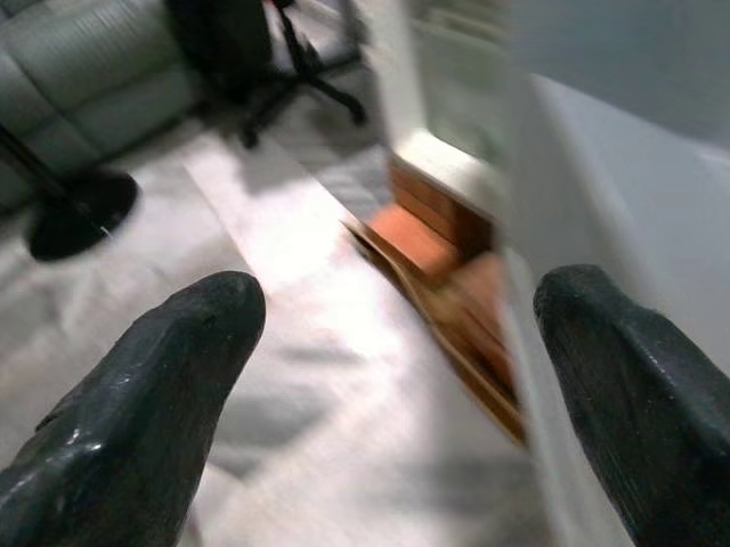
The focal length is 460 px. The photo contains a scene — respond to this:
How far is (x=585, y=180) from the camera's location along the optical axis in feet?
0.845

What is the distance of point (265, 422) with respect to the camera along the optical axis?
33.58 inches

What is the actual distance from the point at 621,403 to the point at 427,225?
90.4cm

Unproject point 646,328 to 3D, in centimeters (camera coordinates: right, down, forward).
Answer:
(4.2, 0.9, 6.9)

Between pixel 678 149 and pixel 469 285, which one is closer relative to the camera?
pixel 678 149

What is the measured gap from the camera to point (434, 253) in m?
0.918

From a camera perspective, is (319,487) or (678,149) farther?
(319,487)

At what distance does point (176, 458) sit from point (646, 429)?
0.068 metres

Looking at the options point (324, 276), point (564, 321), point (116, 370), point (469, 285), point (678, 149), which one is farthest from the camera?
point (324, 276)

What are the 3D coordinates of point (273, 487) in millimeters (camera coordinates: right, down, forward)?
(-157, 367, 780)

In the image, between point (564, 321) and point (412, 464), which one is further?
point (412, 464)

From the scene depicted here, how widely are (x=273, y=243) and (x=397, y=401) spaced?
20.32 inches

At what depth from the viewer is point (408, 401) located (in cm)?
81.7

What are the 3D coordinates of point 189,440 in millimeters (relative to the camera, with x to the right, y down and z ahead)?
(-28, 27, 72)

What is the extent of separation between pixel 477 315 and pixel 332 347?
0.314 metres

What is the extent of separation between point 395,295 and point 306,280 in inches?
8.27

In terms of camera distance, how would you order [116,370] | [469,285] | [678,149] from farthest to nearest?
1. [469,285]
2. [678,149]
3. [116,370]

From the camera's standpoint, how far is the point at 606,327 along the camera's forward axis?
74mm

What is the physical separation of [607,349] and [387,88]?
30.89 inches

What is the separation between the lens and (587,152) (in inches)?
10.34

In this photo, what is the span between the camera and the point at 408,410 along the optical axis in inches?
31.81

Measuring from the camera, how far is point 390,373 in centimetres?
85.5

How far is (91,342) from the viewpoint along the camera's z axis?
42.61 inches
